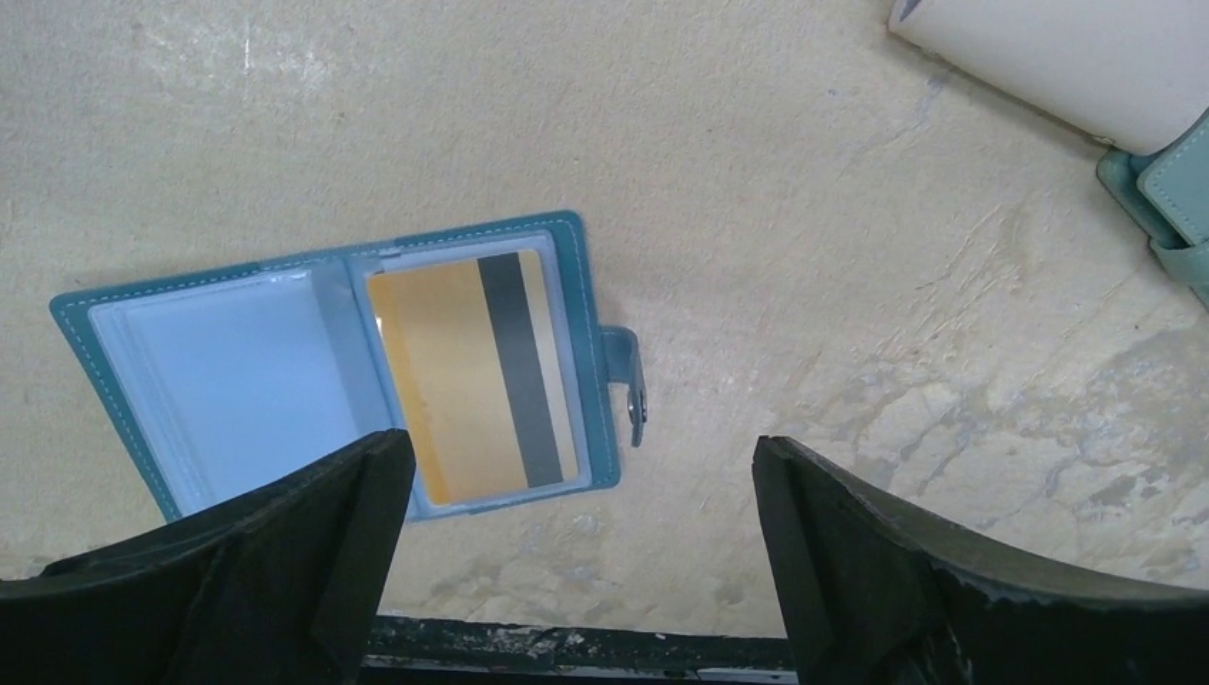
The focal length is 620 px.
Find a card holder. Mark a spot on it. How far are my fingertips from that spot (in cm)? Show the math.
Where the fingertips would meet: pixel (582, 447), depth ~ 14.8 cm
Card holder: pixel (429, 334), depth ~ 19.7 cm
Ahead = object depth - fingertip depth = 19.7 - 14.8 = 4.9 cm
Right of the fingertips ~ -5.1 cm
Down from the fingertips ~ -2.8 cm
Distance = sqrt(ahead**2 + right**2 + down**2) = sqrt(4.9**2 + (-5.1)**2 + (-2.8)**2) = 7.6 cm
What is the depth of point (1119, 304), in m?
0.243
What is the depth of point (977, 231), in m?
0.223
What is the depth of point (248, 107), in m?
0.176
